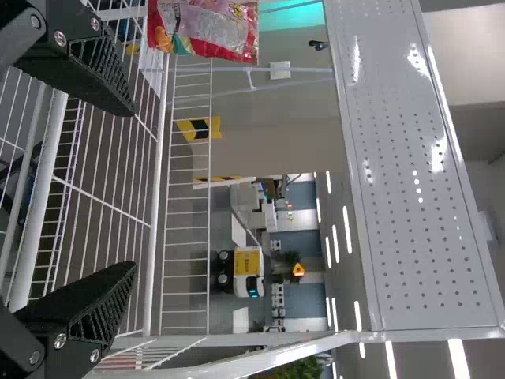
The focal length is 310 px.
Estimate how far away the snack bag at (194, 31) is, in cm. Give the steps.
Actual size ~ 21.3 cm
Edge pixels: (147, 31), (257, 31)
Apparent size = 257 - 147 = 110 px
Distance from the camera = focal length * actual size / apparent size = 310 * 21.3 / 110 = 60.0 cm
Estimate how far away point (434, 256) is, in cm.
47.6
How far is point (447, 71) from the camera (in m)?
1.71
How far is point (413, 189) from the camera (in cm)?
51.3
